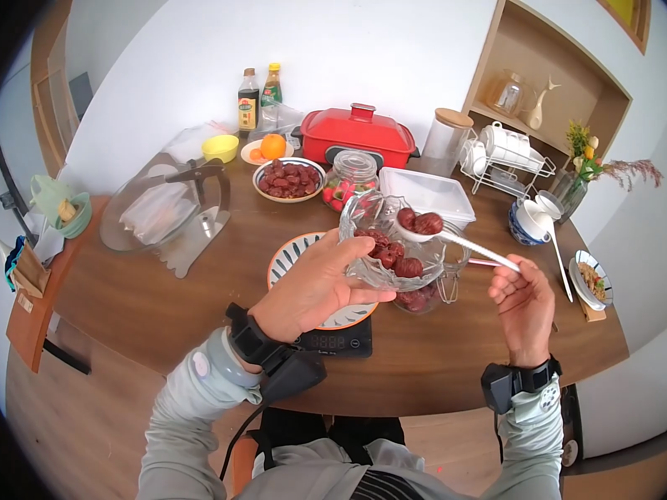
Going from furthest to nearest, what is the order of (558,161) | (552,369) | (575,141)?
(558,161) > (575,141) > (552,369)

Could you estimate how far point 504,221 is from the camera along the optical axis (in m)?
0.644

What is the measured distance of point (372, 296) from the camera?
0.266m

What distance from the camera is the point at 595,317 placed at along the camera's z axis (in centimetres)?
40.4

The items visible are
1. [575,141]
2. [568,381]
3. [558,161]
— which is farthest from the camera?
[558,161]

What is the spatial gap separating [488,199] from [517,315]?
58.5 cm

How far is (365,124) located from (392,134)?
78 millimetres

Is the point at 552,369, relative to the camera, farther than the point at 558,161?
No

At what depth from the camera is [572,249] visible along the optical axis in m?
0.632

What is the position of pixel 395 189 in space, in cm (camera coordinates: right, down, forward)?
(13.9, -13.8, 55.6)

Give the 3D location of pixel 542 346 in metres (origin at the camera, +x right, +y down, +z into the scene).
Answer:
(0.222, 0.107, 0.193)

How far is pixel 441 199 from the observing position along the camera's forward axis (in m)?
0.634

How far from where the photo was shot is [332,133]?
0.617m

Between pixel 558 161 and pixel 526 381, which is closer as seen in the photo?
pixel 526 381

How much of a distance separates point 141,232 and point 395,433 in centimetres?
68.8

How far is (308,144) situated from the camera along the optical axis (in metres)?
0.639

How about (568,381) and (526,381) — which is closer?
(526,381)

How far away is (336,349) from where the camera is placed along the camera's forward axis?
0.370m

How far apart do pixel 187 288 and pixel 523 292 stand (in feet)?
1.698

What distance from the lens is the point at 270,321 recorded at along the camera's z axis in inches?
8.39

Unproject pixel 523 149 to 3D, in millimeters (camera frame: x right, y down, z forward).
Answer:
(549, -298, 555)

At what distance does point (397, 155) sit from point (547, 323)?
0.562m

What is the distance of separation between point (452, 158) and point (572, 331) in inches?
22.63
